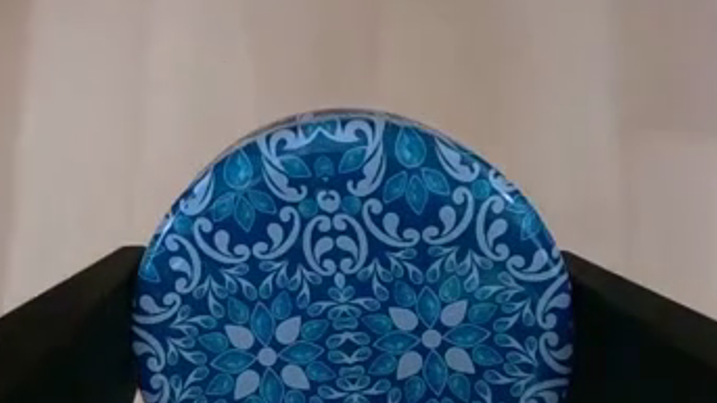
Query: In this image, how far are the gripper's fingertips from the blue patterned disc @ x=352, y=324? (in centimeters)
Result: ~1.7 centimeters
